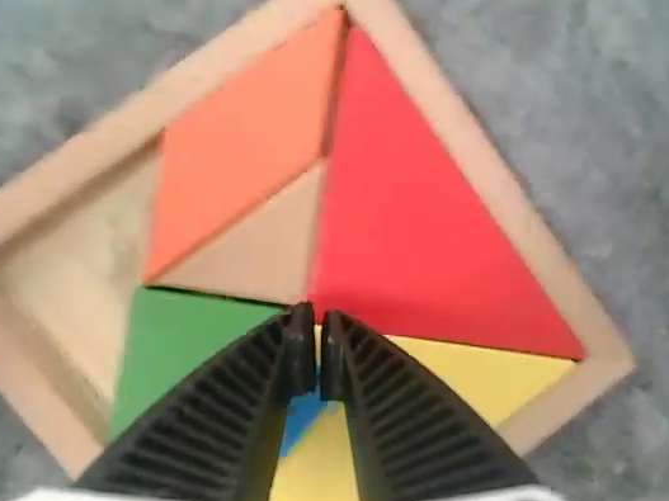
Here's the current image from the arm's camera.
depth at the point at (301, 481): 14.1 centimetres
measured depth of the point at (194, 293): 13.3 centimetres
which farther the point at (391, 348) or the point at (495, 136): The point at (495, 136)
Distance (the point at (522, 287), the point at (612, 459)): 6.0 centimetres
